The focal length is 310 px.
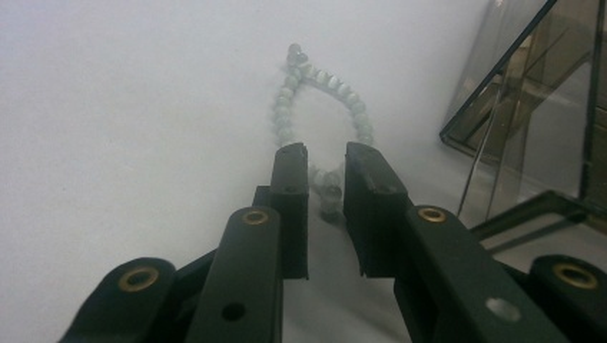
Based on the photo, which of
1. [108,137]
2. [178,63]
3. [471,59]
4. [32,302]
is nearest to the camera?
[32,302]

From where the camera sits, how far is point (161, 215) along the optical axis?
0.339 feet

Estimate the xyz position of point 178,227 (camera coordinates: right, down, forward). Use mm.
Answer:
(-41, 19, 102)

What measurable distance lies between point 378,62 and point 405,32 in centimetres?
3.2

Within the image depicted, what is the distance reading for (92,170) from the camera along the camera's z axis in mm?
108

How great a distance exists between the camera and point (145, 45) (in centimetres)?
14.2

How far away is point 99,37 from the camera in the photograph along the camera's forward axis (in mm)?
141

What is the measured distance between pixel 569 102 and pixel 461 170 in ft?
0.20

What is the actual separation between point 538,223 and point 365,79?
10.9cm

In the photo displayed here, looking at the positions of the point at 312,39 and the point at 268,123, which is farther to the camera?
the point at 312,39

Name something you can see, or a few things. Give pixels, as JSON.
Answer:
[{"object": "plastic box", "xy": [530, 107]}, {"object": "bead bracelet", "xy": [315, 89]}]

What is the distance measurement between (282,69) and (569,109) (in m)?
0.11

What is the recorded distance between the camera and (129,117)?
121mm

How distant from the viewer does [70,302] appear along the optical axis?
0.09m

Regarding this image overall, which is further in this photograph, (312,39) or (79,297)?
(312,39)

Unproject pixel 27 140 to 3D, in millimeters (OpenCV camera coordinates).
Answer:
(-99, -11, 111)

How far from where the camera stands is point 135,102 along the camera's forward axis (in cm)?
12.5

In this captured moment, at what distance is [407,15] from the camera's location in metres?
0.18
